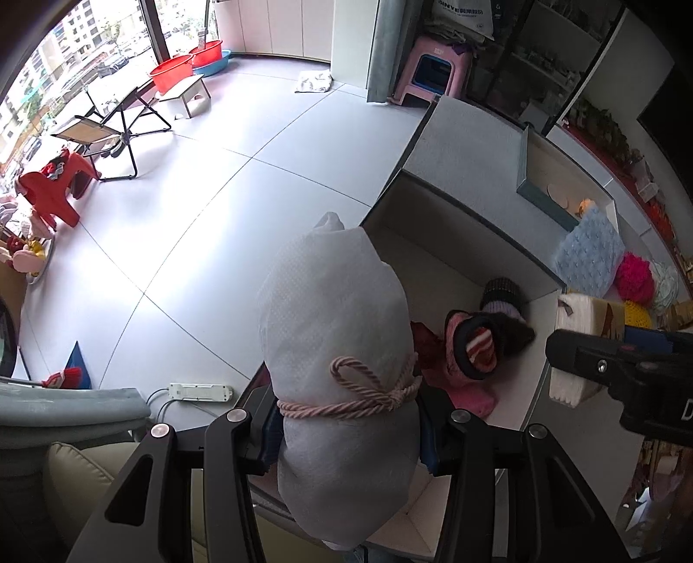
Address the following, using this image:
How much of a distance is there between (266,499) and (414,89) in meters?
1.594

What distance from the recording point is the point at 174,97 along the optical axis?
93.4 centimetres

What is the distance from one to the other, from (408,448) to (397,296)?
48 millimetres

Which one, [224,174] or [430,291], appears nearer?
[430,291]

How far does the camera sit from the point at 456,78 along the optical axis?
35.76 inches

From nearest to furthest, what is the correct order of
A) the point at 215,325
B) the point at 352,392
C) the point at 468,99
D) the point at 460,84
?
1. the point at 352,392
2. the point at 215,325
3. the point at 460,84
4. the point at 468,99

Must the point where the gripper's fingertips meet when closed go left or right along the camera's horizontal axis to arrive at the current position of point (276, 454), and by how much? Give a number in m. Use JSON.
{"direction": "left", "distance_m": 0.022}

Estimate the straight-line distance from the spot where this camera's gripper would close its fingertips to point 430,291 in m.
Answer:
0.186

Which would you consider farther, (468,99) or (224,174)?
(468,99)

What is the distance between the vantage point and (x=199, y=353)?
0.768 metres

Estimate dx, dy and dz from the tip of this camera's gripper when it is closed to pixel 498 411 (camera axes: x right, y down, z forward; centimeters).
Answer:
(14.1, 7.4, 7.7)

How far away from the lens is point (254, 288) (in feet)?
2.775

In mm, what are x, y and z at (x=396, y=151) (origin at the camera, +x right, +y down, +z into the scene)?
(216, -660, 1080)

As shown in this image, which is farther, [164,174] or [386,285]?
[164,174]

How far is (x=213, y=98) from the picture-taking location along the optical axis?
1187mm

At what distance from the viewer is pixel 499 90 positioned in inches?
41.74

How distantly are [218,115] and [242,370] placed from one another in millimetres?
1360

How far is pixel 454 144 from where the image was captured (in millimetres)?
377

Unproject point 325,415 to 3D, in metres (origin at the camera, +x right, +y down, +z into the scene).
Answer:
(-0.006, 0.032, 0.066)

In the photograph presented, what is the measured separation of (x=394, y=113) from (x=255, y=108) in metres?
0.763

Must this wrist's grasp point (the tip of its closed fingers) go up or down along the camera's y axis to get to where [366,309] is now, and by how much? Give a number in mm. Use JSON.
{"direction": "up", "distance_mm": 31}

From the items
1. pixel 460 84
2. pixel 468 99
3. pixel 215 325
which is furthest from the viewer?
pixel 468 99

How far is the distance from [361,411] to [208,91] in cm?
195.2

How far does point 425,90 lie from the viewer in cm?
104.5

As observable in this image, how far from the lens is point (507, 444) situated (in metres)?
0.063

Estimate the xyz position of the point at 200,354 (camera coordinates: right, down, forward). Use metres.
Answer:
(-0.487, 0.193, 0.767)

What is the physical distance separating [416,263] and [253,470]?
0.272 metres
